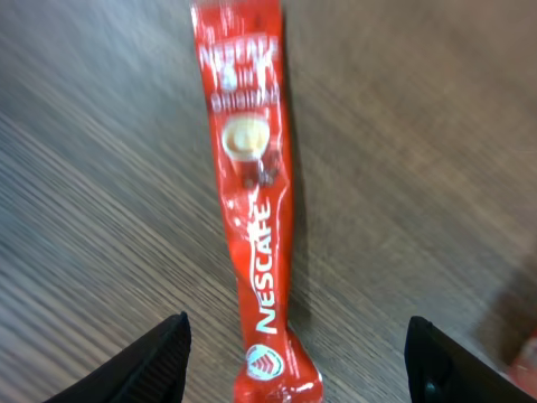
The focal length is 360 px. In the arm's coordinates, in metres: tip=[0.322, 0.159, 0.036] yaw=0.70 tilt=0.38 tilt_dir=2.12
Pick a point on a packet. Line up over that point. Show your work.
Packet: at (237, 26)
Spot straight below the gripper: (290, 287)
Error right in the picture ≈ -0.021 m
Error up in the picture ≈ 0.099 m
Picture right, in the arm's axes = (cos(yaw), sin(yaw)) = (cos(0.70), sin(0.70)) = (0.765, 0.644)
Picture up, in the arm's axes = (-sin(yaw), cos(yaw)) = (-0.644, 0.765)
Move = error right × picture right + error up × picture up = -0.021 × (0.765, 0.644) + 0.099 × (-0.644, 0.765) = (-0.080, 0.062) m
New position = tip + move = (0.322, 0.159) + (-0.080, 0.062) = (0.242, 0.221) m
Length of the move = √((-0.080)² + 0.062²) = 0.101 m
Lined up before the move (within 0.02 m)? 0.101 ≥ 0.02, so no
